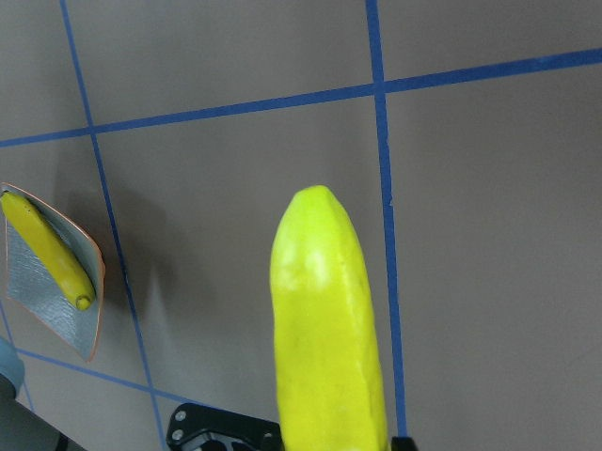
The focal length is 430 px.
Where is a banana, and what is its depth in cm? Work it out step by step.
Position in the image: (329, 378)
Endpoints: (274, 325), (373, 315)
Size in the image = sqrt((373 - 274)^2 + (325 - 315)^2) = 100 px
Actual size: about 3.3 cm
Distance from the camera = focal length * actual size / size in the image = 430 * 3.3 / 100 = 14.2 cm
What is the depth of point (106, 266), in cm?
64.3
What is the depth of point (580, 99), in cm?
31.0
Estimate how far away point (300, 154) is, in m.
0.434
